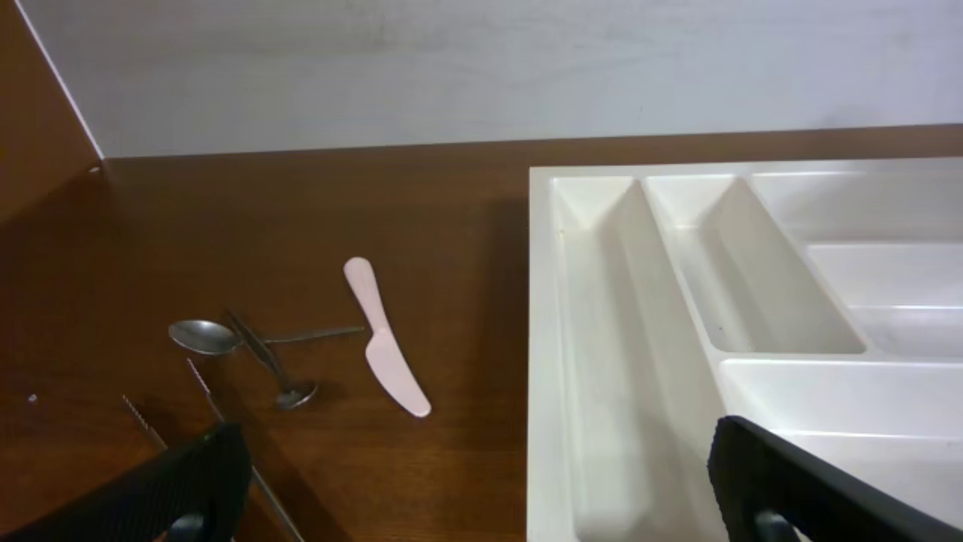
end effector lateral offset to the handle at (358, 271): 4.1 in left
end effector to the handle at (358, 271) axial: 11.4 in
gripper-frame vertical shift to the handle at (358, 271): 4.1 in down
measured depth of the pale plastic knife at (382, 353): 12.9 in
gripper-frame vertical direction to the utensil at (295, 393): Down
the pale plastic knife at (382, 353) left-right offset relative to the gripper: 2.7 in left
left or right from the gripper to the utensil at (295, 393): Left
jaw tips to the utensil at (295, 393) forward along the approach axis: 6.6 in
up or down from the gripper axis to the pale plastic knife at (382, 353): Down
